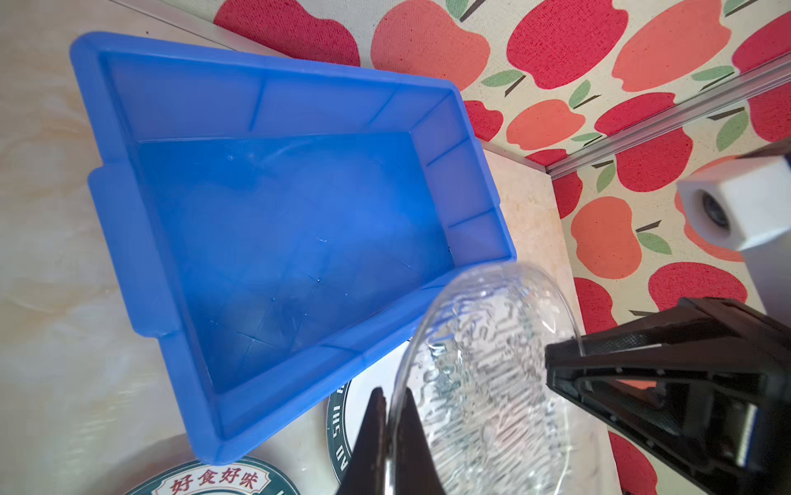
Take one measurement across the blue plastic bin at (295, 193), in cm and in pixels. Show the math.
True size ≈ 36.3 cm
Opposite edges: (113, 263), (477, 141)
Apparent size = sqrt((477 - 113)^2 + (263 - 141)^2) = 384 px
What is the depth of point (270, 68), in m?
0.22
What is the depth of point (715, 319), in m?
0.14
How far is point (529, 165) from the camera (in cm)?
70.7
